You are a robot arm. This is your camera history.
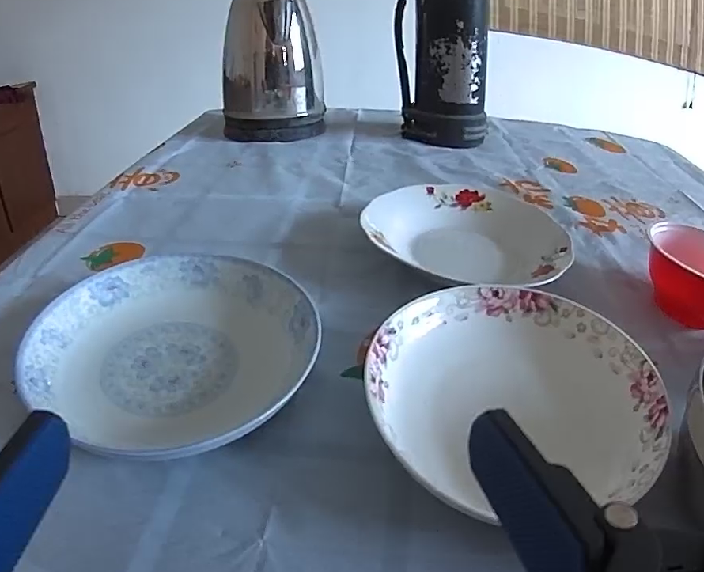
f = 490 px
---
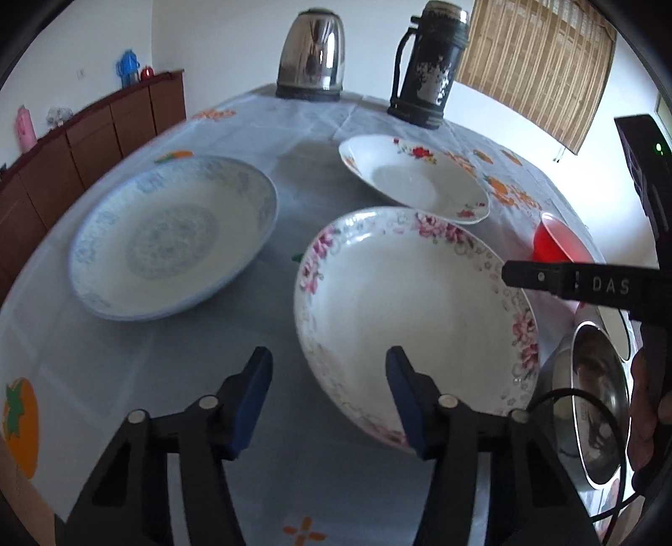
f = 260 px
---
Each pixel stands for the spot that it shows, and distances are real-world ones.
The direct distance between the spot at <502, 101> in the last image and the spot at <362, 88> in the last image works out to 100.5 cm.
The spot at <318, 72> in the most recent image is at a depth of 42.0 cm.
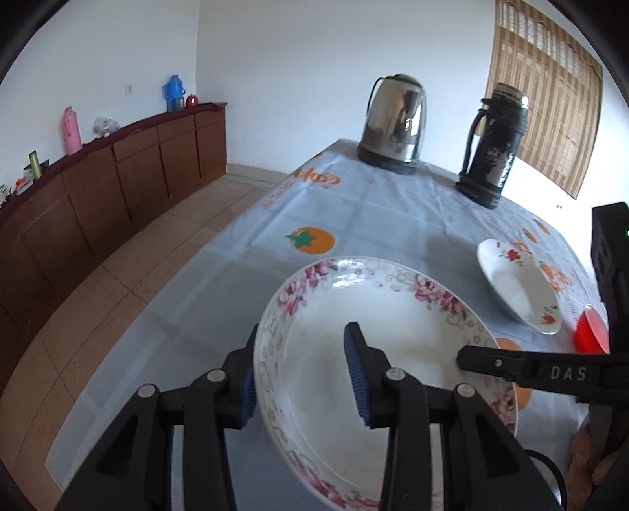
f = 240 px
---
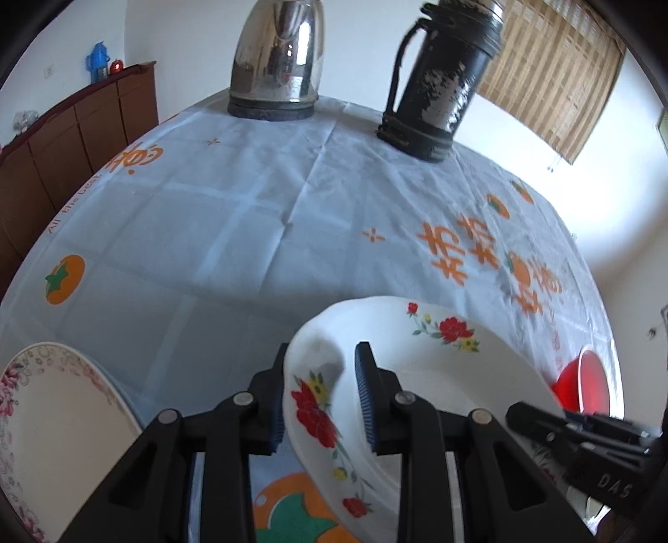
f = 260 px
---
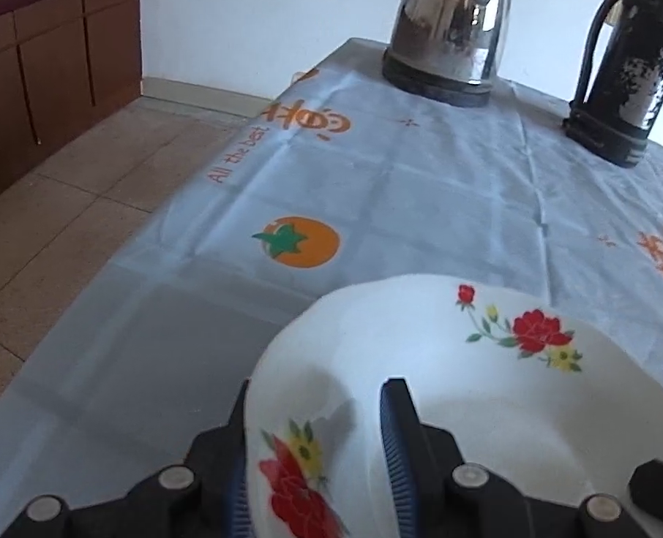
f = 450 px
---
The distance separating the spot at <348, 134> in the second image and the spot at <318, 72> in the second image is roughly 25.4 cm.
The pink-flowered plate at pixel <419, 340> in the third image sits 15.9 cm from the camera.
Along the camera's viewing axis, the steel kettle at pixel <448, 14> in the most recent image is 48.6 cm out.
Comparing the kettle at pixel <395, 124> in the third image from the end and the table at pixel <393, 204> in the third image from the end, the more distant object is the kettle.
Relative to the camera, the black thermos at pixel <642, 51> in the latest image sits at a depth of 42.1 cm.
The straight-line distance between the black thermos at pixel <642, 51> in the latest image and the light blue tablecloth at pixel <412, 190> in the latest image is 39.7 cm.
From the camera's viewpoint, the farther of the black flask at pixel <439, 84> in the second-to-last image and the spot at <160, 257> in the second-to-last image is the black flask at pixel <439, 84> in the second-to-last image.
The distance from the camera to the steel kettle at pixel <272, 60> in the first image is 62.8 cm.
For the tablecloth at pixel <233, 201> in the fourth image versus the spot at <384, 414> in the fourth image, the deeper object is the tablecloth at pixel <233, 201> in the fourth image.
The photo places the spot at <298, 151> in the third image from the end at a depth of 192.3 cm.
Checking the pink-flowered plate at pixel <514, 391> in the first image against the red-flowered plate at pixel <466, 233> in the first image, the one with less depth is the pink-flowered plate.
